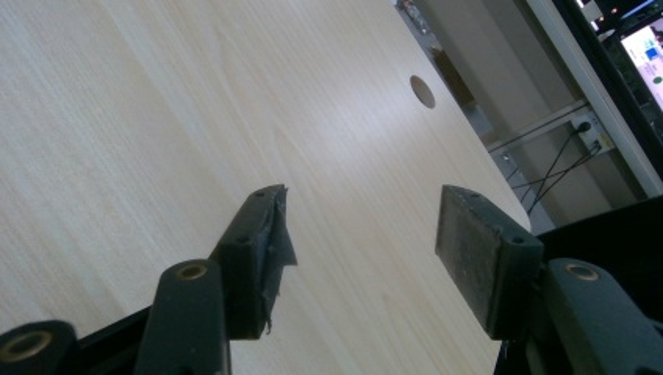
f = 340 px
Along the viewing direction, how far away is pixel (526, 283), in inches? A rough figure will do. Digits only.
3

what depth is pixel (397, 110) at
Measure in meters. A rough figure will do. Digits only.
0.38

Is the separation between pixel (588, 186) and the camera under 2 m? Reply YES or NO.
YES.

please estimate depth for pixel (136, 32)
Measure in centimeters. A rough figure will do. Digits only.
21

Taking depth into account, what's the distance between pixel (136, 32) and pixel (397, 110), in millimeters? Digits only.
264

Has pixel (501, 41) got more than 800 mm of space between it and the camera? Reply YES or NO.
YES.

